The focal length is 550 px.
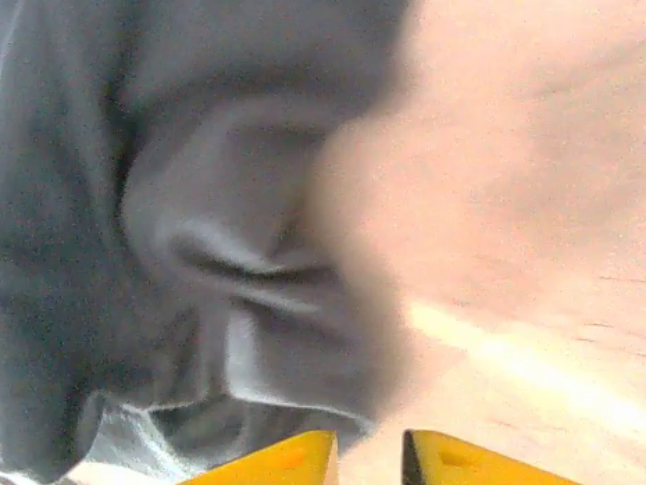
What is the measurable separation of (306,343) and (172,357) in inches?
1.81

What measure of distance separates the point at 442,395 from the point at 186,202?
92mm

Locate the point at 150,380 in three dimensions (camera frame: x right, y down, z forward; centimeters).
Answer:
(-5.5, 4.4, 17.8)

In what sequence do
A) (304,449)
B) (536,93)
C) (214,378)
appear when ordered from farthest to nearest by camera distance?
(214,378) → (536,93) → (304,449)

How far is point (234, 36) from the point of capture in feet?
0.485

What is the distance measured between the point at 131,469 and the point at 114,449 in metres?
0.012

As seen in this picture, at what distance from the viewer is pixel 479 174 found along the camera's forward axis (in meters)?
0.139

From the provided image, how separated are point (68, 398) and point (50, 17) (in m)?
0.109

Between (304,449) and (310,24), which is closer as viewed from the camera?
(304,449)

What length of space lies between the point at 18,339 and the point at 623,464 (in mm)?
172

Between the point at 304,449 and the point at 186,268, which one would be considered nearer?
the point at 304,449

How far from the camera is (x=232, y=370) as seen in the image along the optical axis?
166 mm

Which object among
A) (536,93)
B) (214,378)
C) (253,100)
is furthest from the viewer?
(214,378)

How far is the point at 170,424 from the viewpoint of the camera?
188 mm

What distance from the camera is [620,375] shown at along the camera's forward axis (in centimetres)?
13.5

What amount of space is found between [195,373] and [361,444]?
0.191 feet

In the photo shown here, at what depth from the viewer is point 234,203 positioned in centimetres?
14.9

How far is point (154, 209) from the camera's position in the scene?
0.160 m

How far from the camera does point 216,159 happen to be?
0.491 ft

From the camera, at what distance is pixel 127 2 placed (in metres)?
0.152

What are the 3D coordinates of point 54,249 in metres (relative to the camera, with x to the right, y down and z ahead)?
(-0.078, 0.002, 0.165)

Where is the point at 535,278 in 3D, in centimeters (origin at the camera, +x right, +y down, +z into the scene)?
(5.6, 0.9, 13.9)

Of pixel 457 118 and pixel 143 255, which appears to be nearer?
pixel 457 118
